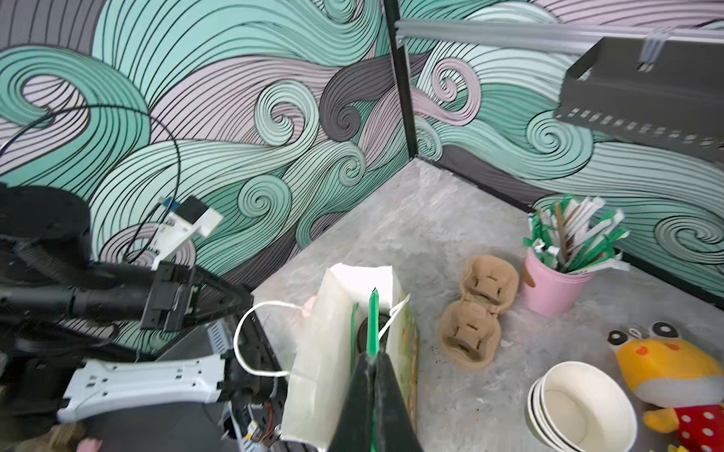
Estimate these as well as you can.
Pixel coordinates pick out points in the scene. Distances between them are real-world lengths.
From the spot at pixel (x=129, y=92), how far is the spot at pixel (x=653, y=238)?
41.2 inches
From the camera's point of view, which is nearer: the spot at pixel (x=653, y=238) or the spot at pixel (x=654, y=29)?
The spot at pixel (x=654, y=29)
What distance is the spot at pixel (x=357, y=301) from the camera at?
18.7 inches
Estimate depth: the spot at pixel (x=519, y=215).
27.1 inches
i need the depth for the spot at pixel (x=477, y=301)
20.3 inches
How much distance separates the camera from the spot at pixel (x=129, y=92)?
17.8 inches
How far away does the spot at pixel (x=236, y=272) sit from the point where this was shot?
29.9 inches
